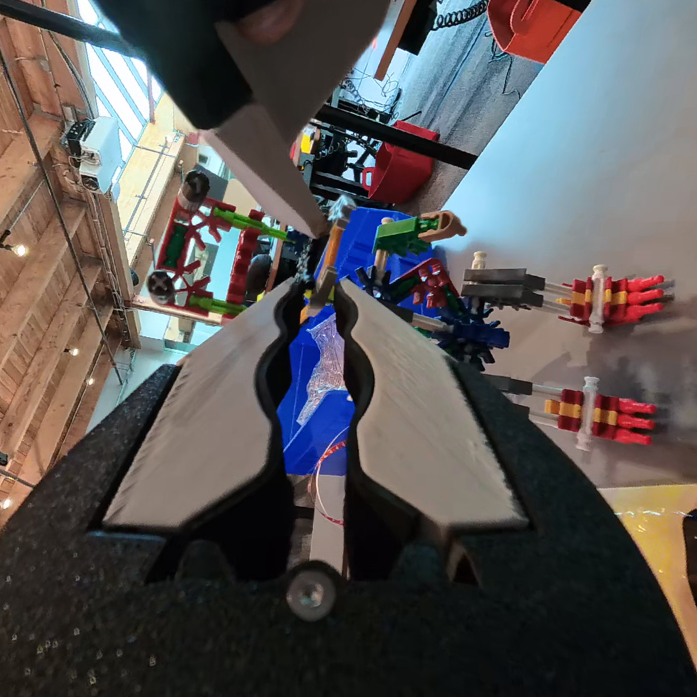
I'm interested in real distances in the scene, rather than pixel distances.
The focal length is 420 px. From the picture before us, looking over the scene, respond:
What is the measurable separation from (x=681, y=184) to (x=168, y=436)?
0.781ft

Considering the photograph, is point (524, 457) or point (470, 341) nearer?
point (524, 457)

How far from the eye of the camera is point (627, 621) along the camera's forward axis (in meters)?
0.057

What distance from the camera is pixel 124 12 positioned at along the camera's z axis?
2.56 inches

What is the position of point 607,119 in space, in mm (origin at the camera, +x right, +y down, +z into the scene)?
(149, -135, 248)

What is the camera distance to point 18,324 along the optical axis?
168.99 inches

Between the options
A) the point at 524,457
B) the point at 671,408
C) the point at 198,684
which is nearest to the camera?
the point at 198,684

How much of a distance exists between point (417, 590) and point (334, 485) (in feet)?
1.848

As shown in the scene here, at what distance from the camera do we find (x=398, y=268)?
1.279 ft

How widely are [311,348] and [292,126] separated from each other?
1.789 ft

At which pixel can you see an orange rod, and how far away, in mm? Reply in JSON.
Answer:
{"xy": [334, 246], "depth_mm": 142}

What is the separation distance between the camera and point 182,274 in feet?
0.515

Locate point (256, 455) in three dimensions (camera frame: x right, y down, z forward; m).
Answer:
(-0.017, 0.019, 0.073)

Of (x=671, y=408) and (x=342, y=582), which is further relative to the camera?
(x=671, y=408)

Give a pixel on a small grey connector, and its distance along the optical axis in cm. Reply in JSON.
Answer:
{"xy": [325, 284], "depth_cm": 13.8}

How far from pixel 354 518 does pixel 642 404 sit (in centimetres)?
16.0

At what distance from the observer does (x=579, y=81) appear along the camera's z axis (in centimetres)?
27.7

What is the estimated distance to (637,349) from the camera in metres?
0.202

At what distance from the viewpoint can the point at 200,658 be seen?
46 millimetres
